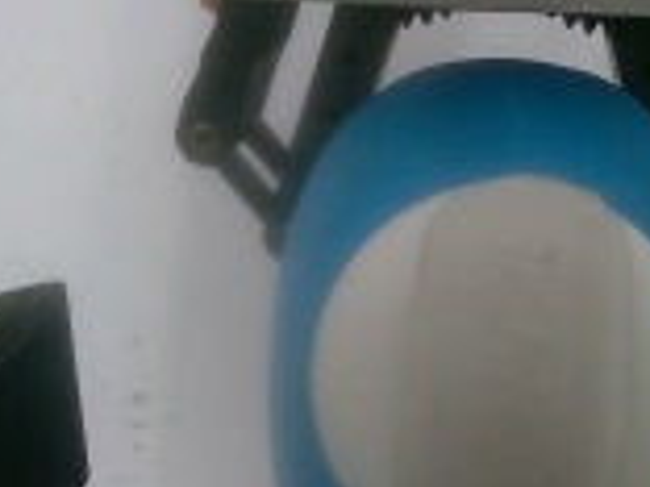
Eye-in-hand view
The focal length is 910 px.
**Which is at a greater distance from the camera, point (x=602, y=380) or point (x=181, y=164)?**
Point (x=181, y=164) is further.

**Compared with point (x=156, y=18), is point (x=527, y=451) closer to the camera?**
yes

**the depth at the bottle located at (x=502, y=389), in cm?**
Approximately 6.4 cm.

